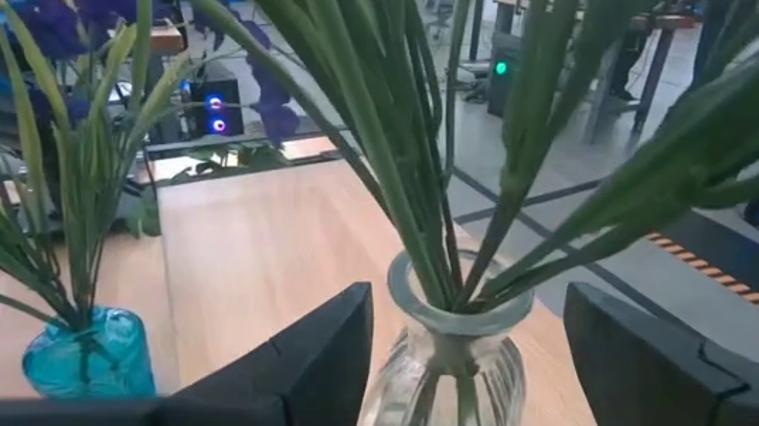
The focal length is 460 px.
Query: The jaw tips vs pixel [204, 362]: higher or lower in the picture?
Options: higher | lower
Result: higher
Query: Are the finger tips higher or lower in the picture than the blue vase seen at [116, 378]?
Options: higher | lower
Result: higher
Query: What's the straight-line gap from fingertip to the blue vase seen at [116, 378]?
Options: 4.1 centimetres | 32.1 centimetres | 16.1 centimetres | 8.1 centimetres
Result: 32.1 centimetres
